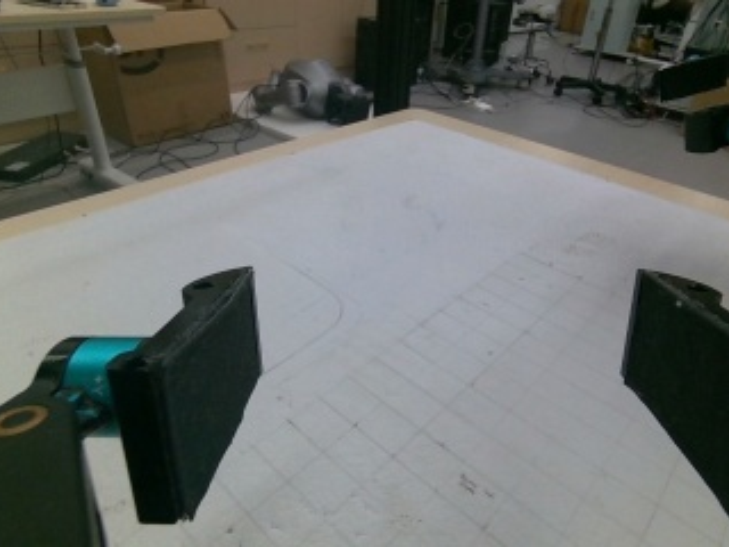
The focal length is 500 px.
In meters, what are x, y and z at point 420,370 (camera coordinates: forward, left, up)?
(0.259, -0.030, -0.051)

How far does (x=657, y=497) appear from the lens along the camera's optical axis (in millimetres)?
199

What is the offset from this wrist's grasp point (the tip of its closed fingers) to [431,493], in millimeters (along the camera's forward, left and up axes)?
(88, -11, -83)

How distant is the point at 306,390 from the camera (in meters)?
0.247

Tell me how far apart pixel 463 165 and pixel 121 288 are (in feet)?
1.096

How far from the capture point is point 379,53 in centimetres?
144.2

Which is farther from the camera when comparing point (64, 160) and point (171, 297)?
point (64, 160)

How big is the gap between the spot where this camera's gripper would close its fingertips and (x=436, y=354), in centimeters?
16.3

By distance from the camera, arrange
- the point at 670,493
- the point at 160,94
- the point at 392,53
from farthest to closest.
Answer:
the point at 160,94 > the point at 392,53 > the point at 670,493

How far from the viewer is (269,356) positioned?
0.875ft

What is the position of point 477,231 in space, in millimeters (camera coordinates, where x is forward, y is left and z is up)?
(386, -89, 33)

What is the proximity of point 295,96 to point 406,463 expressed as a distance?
8.217 ft

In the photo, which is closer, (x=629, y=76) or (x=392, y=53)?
(x=392, y=53)

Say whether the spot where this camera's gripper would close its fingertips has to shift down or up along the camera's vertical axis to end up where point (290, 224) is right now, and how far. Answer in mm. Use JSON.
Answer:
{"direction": "up", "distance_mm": 45}

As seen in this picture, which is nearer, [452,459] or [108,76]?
[452,459]

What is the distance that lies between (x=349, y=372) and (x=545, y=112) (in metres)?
3.106

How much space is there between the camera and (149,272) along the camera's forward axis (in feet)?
1.075

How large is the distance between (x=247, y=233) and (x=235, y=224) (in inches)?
0.67

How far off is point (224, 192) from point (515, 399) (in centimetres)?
29.8

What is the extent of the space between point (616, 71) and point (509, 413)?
14.148ft

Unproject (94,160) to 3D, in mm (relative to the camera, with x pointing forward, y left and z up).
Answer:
(1825, 964, 404)

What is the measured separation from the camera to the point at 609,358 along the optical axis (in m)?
0.269

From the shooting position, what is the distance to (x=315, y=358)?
0.869 ft

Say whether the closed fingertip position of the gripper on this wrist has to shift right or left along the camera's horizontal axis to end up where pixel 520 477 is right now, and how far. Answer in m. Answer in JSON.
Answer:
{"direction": "right", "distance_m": 0.051}

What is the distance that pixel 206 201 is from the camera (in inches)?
16.25

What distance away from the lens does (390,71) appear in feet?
4.786

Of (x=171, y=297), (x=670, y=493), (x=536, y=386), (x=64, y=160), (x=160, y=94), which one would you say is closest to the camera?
(x=670, y=493)
